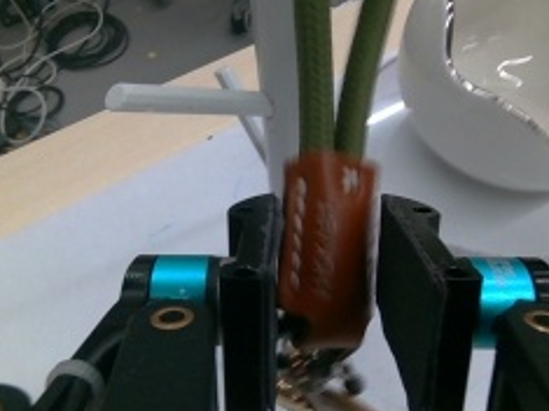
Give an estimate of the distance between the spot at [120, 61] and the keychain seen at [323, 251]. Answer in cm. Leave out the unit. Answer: 138.1
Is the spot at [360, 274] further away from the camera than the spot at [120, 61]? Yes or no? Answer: No
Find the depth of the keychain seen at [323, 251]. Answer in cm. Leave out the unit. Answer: 9.2
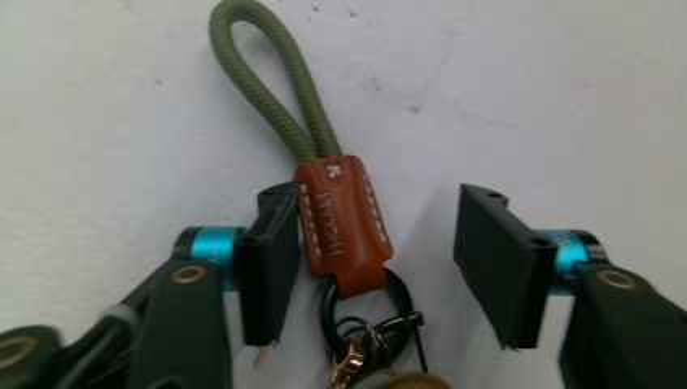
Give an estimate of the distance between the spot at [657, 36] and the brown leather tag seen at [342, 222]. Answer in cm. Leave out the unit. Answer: 15.0
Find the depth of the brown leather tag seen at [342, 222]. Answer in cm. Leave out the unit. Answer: 9.9
